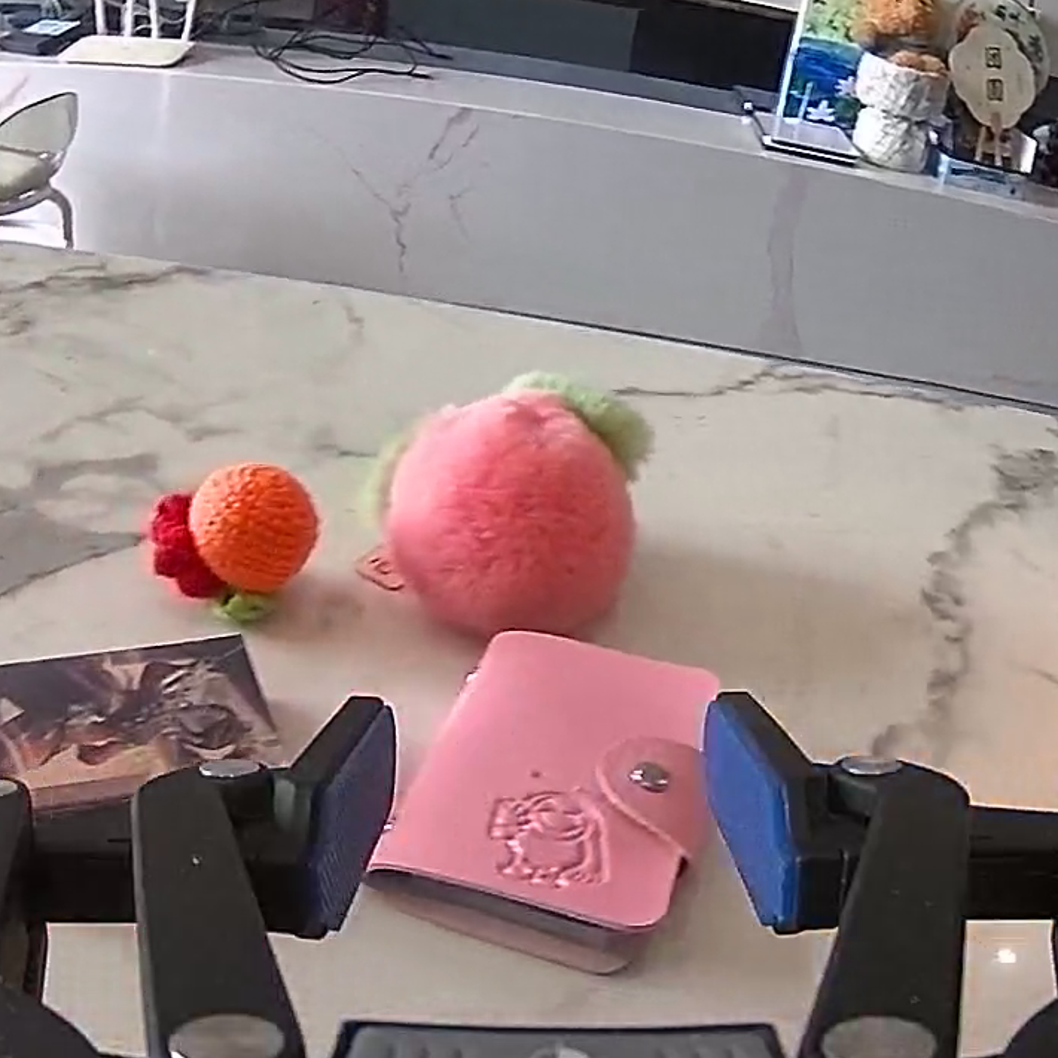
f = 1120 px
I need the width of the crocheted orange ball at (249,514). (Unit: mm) 41 mm
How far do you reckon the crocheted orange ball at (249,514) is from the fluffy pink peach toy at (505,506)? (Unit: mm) 79 mm
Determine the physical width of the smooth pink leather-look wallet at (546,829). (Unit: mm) 75 mm
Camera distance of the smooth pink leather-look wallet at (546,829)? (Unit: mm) 266 mm
